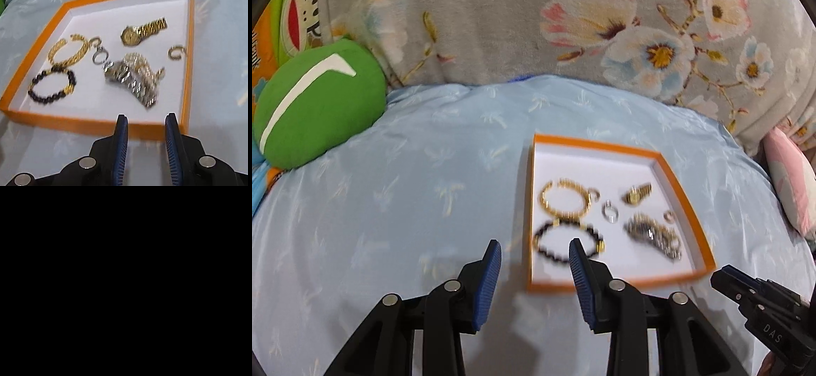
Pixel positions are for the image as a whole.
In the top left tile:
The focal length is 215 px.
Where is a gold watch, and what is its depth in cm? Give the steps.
Position in the image: (143, 32)
Opposite edges: (121, 38), (166, 27)
Apparent size = sqrt((166 - 121)^2 + (38 - 27)^2) = 46 px
Real size ≈ 5.6 cm
Depth = focal length * real size / apparent size = 215 * 5.6 / 46 = 26.2 cm
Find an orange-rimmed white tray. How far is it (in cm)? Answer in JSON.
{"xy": [89, 123], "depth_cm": 15.9}
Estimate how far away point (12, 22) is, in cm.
40.4
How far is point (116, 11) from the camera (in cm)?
31.0
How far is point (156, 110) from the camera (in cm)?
18.4
